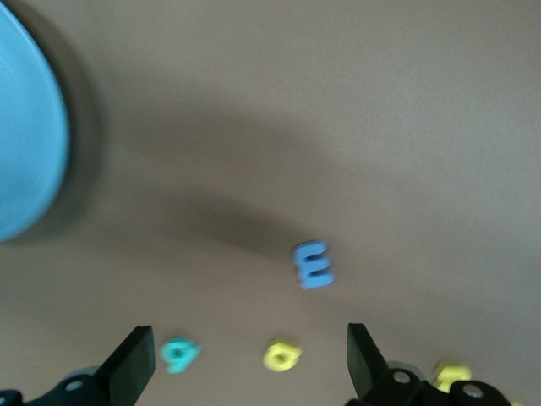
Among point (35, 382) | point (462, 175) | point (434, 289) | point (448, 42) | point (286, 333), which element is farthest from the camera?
point (35, 382)

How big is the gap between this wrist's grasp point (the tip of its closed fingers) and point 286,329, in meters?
0.13

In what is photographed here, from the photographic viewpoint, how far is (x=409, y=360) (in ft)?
0.93

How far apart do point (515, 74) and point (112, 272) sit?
0.34 m

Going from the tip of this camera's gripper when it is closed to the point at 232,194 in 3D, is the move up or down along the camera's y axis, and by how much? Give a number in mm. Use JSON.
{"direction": "up", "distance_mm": 71}

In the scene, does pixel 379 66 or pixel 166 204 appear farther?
pixel 166 204

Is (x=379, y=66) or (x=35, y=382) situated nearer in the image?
(x=379, y=66)

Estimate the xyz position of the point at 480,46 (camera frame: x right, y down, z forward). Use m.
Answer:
(0.137, -0.106, 0.214)

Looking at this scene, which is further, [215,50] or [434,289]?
[434,289]

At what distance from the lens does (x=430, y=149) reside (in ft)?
0.77

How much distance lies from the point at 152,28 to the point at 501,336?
14.23 inches

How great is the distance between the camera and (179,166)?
25.1cm

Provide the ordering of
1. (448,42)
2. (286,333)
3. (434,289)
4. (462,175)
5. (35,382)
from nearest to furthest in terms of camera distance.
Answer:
(448,42) → (462,175) → (434,289) → (286,333) → (35,382)

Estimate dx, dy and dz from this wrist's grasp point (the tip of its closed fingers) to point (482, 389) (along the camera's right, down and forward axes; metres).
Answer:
(0.071, -0.010, -0.071)

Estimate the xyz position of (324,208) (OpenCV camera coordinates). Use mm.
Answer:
(39, 1, 252)

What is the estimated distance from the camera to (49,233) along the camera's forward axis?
0.28 metres

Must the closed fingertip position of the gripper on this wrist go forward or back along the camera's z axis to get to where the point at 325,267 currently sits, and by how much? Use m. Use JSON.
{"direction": "forward", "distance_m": 0.100}

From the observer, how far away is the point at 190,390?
0.31 metres

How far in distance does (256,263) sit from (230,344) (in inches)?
3.32

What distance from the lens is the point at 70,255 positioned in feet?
0.92

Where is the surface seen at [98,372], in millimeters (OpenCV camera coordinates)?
(-62, 59, 116)

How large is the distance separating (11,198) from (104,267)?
0.296 ft

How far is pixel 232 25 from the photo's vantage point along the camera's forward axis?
222mm

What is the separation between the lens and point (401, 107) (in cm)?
22.8

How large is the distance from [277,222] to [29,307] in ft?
0.80

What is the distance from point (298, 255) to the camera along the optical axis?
0.26 metres

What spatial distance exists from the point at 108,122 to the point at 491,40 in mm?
273
